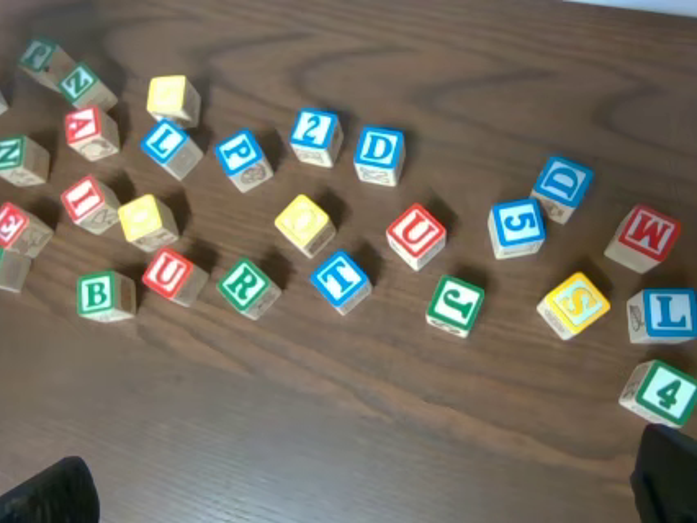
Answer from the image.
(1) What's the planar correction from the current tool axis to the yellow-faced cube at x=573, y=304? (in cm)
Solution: Right 14.0cm and down 7.5cm.
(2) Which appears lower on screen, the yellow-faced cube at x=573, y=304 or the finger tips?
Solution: The finger tips.
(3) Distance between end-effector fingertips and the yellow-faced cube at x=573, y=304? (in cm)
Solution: 27.8cm.
